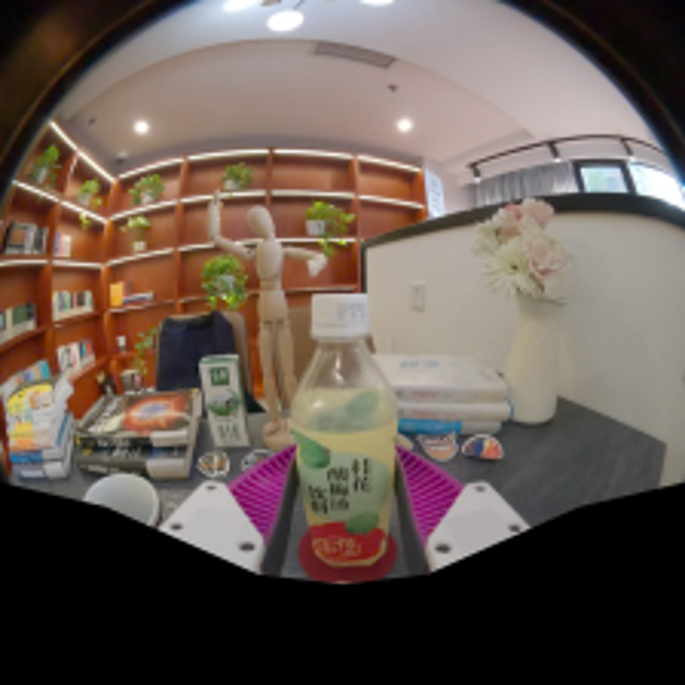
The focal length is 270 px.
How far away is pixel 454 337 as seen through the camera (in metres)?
0.761

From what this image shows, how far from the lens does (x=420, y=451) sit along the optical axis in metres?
0.332

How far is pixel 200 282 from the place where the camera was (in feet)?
6.798

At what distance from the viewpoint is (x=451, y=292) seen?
75.6cm

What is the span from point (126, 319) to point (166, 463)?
97.86 inches

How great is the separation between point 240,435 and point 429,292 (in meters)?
0.735

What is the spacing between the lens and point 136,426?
0.935 feet

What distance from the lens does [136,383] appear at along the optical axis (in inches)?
75.61

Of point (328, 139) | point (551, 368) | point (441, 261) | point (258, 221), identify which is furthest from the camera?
point (328, 139)

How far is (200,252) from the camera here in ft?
6.591

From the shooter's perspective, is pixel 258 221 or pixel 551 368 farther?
pixel 551 368

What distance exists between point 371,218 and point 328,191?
546mm

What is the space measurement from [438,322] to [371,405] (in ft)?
2.561

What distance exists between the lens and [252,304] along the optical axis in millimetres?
2219

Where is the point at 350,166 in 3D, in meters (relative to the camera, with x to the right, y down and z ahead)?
(0.057, -1.673, 2.170)

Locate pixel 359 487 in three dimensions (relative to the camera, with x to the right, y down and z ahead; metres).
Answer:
(0.007, 0.067, 0.109)

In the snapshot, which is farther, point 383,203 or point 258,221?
point 383,203

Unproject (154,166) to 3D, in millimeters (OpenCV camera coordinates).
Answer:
(-1714, -1575, 1498)

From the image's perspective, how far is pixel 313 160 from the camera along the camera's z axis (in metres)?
2.125

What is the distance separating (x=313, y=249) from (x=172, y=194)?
147.3 centimetres

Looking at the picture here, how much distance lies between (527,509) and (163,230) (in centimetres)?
272.3

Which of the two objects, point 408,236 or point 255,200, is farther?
point 255,200

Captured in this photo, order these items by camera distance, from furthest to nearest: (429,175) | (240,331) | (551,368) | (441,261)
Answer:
(429,175) → (240,331) → (441,261) → (551,368)
